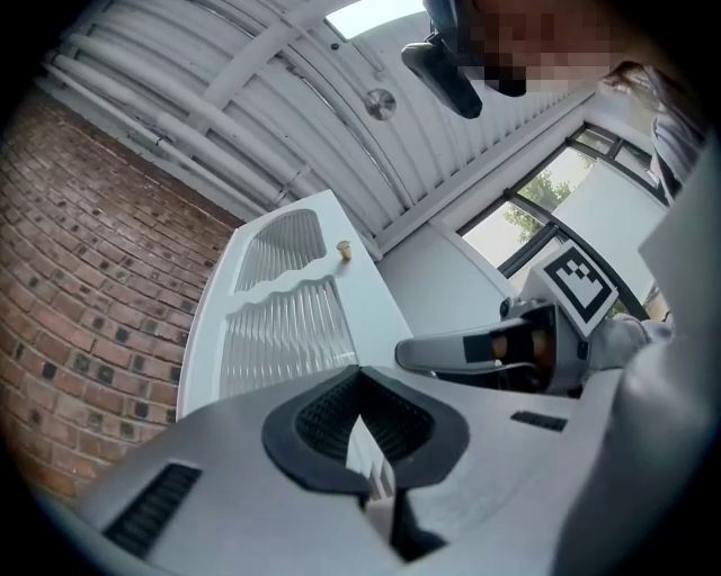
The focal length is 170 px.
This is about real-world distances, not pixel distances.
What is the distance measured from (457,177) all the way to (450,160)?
0.666ft

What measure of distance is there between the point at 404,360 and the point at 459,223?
2.074 metres

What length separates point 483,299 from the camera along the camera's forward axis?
113.4 centimetres

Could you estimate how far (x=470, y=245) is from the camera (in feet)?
4.409

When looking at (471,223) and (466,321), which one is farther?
(471,223)

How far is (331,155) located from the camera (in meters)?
1.183

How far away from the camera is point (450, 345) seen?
0.115 m

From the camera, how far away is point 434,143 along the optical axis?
1280mm

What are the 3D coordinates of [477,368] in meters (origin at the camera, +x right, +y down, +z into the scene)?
(0.084, 0.060, 0.101)

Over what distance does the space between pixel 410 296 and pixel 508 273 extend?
1004 mm

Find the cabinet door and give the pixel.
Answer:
(286,327)

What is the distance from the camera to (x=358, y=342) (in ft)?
0.475

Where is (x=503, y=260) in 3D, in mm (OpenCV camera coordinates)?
(1443, -261, 1415)

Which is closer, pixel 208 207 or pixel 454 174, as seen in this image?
pixel 208 207

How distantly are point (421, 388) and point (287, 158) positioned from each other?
5.207 feet

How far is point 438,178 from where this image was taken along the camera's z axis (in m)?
1.584

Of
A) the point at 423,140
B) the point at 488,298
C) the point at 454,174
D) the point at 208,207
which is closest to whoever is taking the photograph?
the point at 208,207

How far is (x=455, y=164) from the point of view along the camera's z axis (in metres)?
1.495
